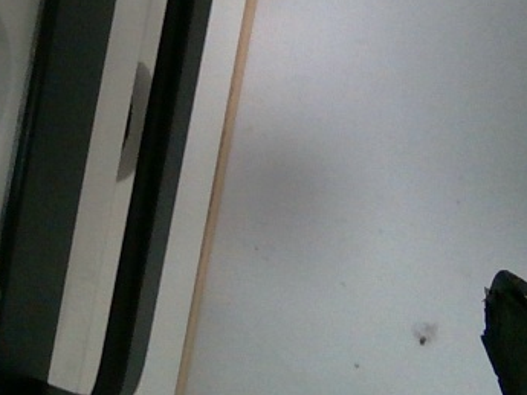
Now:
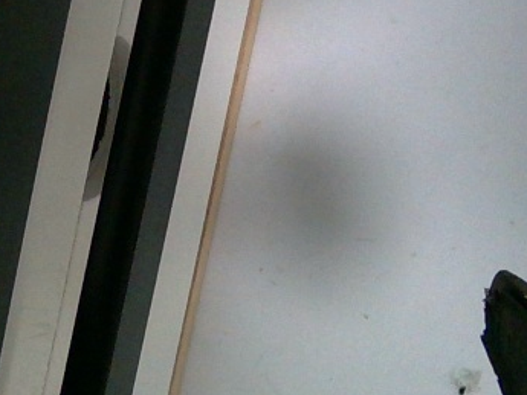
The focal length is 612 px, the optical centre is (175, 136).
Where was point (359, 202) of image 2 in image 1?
[335, 189]
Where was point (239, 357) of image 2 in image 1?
[240, 323]
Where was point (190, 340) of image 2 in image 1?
[199, 311]
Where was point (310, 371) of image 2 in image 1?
[299, 332]
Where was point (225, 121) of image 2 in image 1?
[223, 126]
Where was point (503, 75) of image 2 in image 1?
[446, 82]
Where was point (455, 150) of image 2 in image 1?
[411, 144]
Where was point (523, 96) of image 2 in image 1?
[463, 99]
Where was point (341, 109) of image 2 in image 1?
[318, 113]
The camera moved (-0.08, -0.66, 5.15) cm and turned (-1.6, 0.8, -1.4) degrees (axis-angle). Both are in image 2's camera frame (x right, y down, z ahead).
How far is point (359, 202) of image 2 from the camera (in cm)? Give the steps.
Match in image 1: (335, 189)
Lens distortion: small
With the camera's turn undone = (335, 189) rotated by (1.6, -0.8, 1.4) degrees = (324, 175)
Disparity in x = 324 − 359 = -35 px
Pixels from centre = 324 − 175 = 149 px
Depth = (focal length × move right − pixels from centre × move ahead) ÷ disparity = (612 × (-0.08) − 149 × 5.15) ÷ (-35) = (-48.96 − 767.35) ÷ (-35) = -816.31 ÷ (-35) = 23.3 cm
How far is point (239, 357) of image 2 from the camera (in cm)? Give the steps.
Match in image 1: (240, 323)
Lens distortion: small
With the camera's turn undone = (240, 323) rotated by (1.6, -0.8, 1.4) degrees = (227, 306)
Disparity in y = 306 − 357 = -51 px
Pixels from centre = 306 − 136 = 170 px
Depth = (focal length × move down − pixels from centre × move ahead) ÷ disparity = (612 × (-0.66) − 170 × 5.15) ÷ (-51) = (-403.92 − 875.5) ÷ (-51) = -1279.42 ÷ (-51) = 25.1 cm
